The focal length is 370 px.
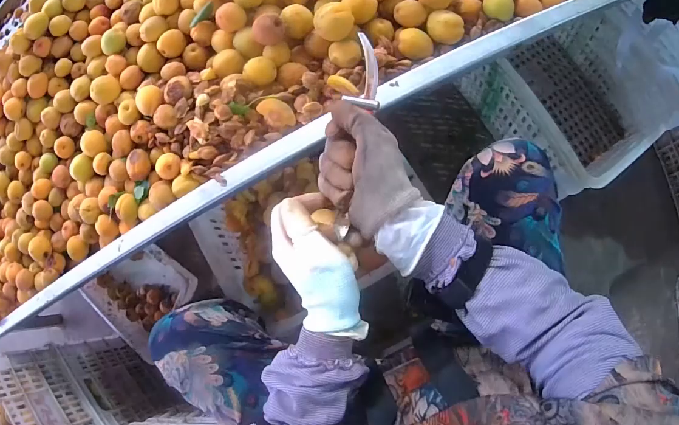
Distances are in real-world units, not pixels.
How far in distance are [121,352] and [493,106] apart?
1.111 m

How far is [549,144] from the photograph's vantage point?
0.577m

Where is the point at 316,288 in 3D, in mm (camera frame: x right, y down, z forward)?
(-19, 66, 316)

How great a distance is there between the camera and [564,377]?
0.236 m

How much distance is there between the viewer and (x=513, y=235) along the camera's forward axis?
0.349m

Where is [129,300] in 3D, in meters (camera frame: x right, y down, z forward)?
(-0.583, 0.249, 0.906)

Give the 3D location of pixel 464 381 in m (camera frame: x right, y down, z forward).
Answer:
(0.128, 0.164, 0.328)

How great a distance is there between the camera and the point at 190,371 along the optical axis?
0.383 meters

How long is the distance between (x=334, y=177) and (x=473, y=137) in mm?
562

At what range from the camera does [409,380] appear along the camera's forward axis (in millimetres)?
370

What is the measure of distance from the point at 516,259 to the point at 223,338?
33.3cm

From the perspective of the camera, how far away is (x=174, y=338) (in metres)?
0.394

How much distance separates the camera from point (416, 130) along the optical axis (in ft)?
2.789

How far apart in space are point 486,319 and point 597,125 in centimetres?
76.7

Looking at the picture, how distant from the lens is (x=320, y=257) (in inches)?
12.51

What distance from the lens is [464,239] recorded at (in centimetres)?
30.7

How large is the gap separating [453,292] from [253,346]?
0.832 feet
